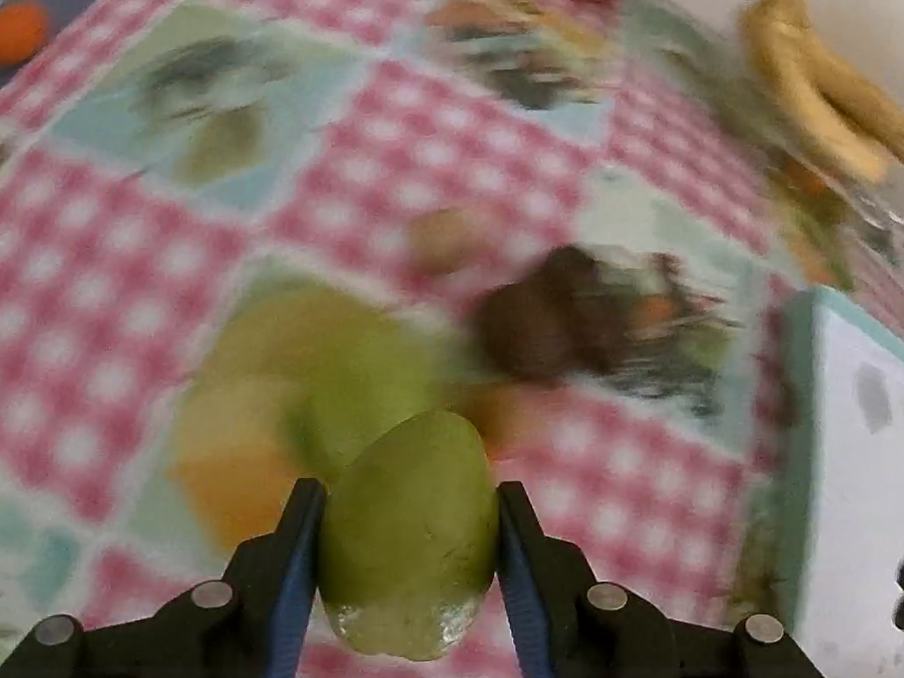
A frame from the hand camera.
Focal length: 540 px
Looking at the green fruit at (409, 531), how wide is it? approximately 0.033 metres
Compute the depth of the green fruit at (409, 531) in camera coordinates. approximately 0.090 metres
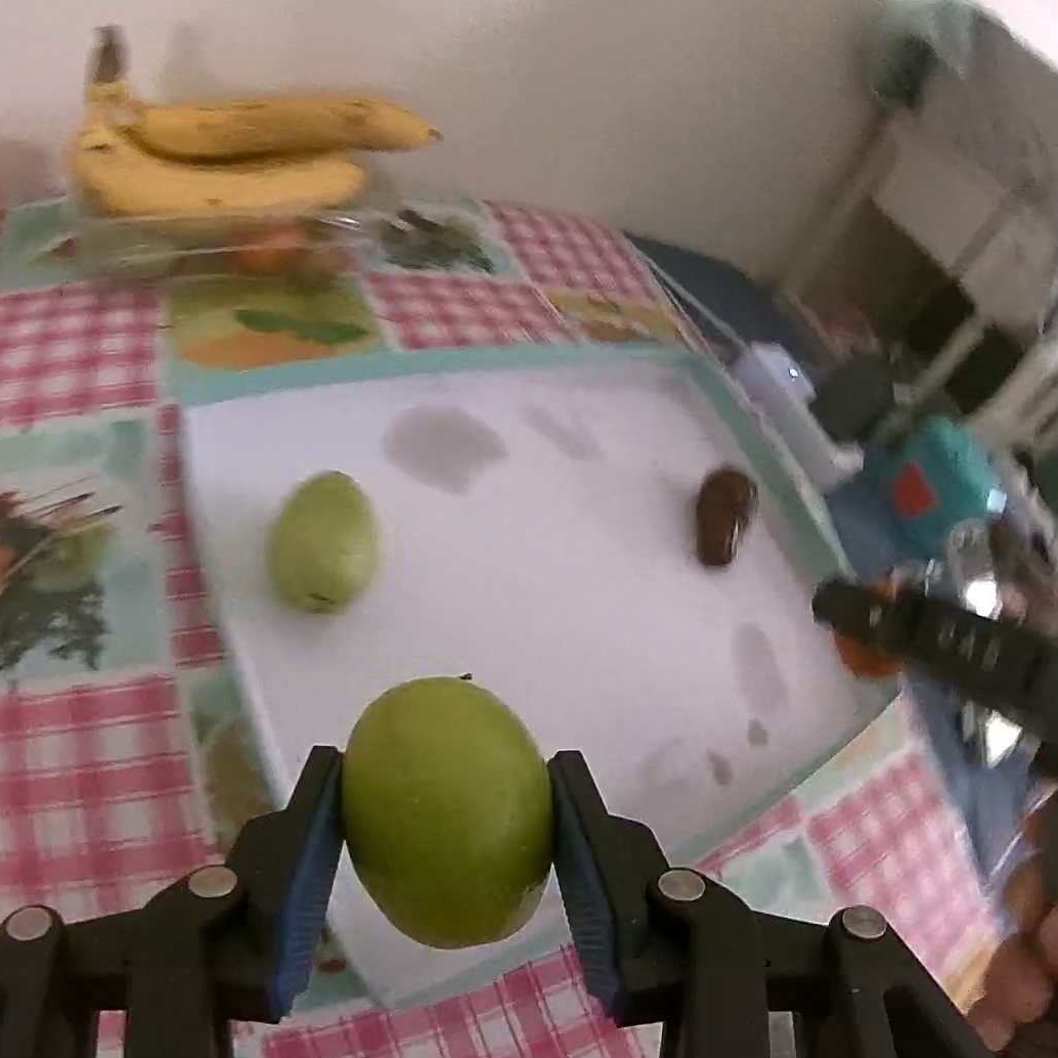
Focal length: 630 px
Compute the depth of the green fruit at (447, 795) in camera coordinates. approximately 0.093 metres
